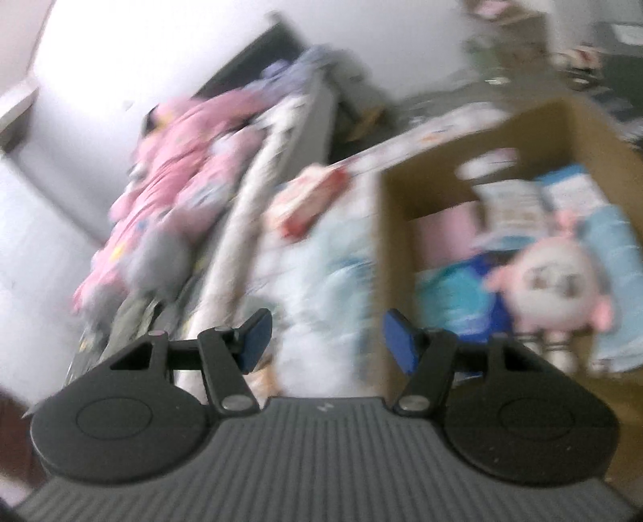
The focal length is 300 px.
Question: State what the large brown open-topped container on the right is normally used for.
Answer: Storing or carrying things

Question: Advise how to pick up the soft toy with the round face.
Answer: Grip it gently around its body so that it isn't pulled by an ear or limb.

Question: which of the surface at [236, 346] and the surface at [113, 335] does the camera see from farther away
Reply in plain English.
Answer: That's the surface at [113, 335].

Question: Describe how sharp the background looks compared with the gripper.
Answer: The background is blurry and hazy, while the gripper looks sharper.

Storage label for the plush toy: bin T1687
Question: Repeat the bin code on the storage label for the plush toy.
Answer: The bin code is T1687.

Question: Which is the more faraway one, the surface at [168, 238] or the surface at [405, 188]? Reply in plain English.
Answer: Farther: the surface at [168, 238]

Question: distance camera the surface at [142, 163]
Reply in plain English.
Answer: 1454mm, roughly.

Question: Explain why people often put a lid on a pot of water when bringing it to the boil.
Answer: The lid keeps heat in, so the water boils faster.

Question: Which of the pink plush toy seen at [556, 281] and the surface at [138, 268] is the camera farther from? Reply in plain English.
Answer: It would be the surface at [138, 268].

